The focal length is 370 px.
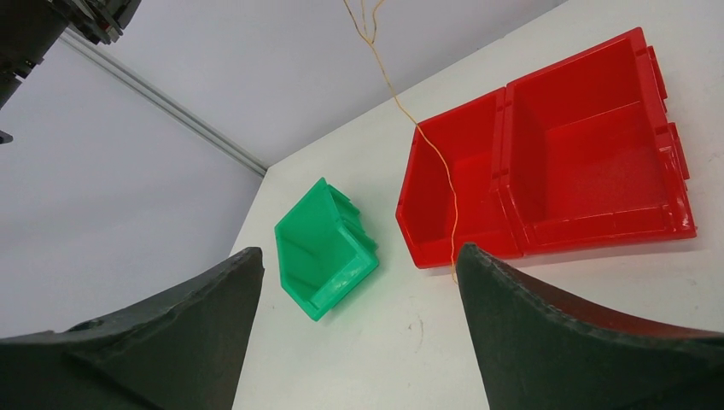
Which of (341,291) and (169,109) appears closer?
(341,291)

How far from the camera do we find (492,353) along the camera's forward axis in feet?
0.364

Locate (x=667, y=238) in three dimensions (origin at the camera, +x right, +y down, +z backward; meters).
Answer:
(0.221, 0.022, -0.265)

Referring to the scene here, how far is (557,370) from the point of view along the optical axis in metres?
0.074

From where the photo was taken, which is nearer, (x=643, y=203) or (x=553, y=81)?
(x=643, y=203)

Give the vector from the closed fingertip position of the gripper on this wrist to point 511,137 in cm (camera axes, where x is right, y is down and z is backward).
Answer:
(14.2, -8.4, -19.7)

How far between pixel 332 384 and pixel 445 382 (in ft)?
0.518

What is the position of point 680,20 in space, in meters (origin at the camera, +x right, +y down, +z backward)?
(0.333, -0.198, -0.384)

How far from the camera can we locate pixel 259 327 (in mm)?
630

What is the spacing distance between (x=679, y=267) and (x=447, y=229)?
0.220 metres

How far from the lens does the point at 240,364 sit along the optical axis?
12.2 cm

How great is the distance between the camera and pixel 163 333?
75 millimetres

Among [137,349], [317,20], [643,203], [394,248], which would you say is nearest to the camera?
[137,349]

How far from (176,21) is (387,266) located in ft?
2.148

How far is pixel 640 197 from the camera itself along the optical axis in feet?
1.023

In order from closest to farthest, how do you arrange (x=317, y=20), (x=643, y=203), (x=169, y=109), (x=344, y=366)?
1. (x=643, y=203)
2. (x=344, y=366)
3. (x=317, y=20)
4. (x=169, y=109)

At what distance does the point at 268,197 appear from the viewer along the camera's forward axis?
93.7 cm

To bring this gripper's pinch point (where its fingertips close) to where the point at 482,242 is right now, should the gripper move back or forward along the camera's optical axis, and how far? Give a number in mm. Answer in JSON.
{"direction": "forward", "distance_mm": 206}

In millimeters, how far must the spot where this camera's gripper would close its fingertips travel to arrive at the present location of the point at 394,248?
355

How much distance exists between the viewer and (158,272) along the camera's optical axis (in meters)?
0.834

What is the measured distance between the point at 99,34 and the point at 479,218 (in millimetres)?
395

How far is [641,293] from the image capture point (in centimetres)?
27.9

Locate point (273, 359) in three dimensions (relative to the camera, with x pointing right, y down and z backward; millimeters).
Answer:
(-134, 227, -552)

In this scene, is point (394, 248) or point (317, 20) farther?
point (317, 20)

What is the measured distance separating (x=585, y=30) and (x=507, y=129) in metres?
0.241

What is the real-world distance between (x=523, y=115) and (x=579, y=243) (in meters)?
0.149

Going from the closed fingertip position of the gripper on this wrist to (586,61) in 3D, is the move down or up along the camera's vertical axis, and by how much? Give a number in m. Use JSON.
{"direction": "up", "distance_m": 0.155}
